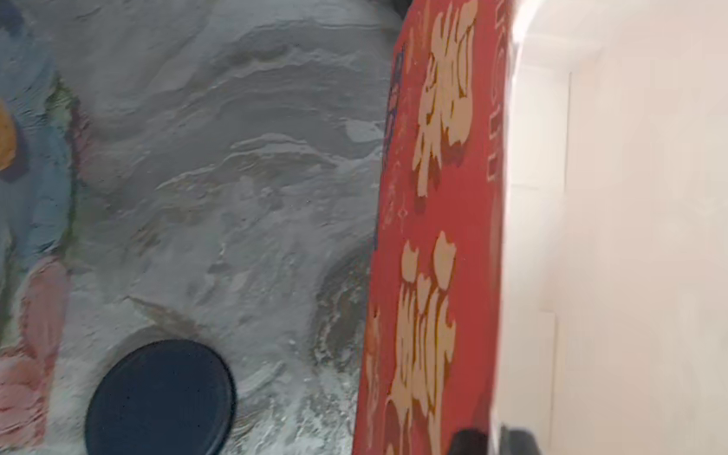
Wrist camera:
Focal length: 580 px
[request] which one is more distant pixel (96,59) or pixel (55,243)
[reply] pixel (96,59)
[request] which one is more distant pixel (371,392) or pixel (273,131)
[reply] pixel (273,131)
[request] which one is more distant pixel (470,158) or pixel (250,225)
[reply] pixel (250,225)
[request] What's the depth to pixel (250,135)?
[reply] roughly 48.4 centimetres
